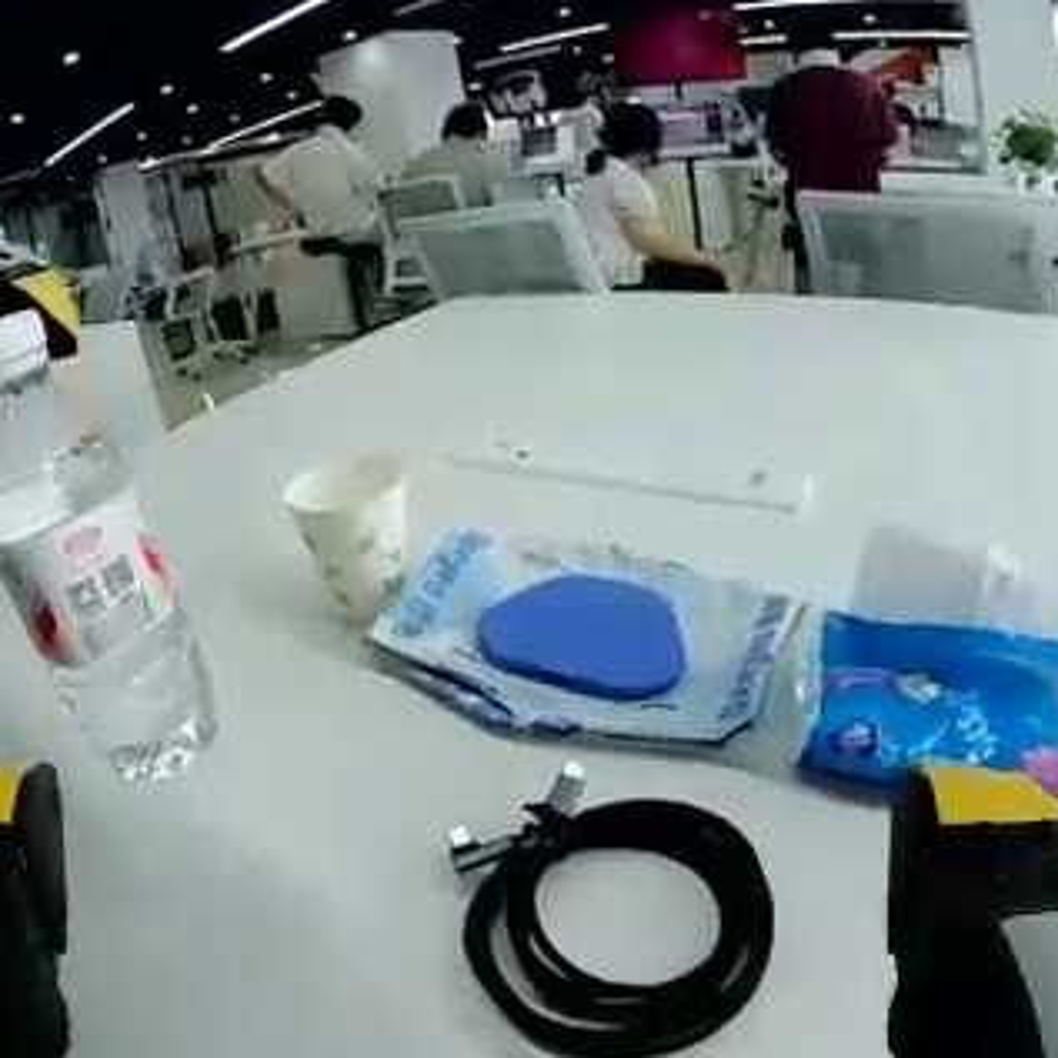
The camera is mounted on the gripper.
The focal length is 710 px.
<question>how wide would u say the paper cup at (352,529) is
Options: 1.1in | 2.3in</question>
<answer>2.3in</answer>
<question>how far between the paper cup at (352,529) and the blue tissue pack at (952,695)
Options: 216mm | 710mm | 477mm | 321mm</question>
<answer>321mm</answer>
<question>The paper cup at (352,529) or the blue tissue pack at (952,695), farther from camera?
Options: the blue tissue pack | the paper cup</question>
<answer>the paper cup</answer>
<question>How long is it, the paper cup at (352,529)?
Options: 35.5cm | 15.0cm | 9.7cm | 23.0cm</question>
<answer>9.7cm</answer>
